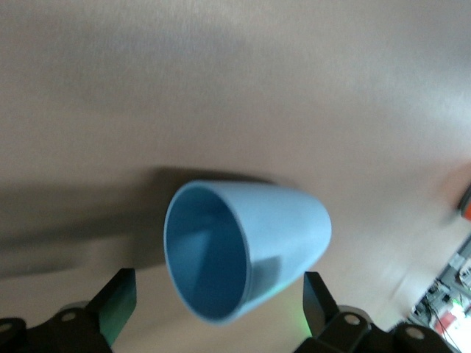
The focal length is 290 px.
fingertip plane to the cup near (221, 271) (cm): 3.2
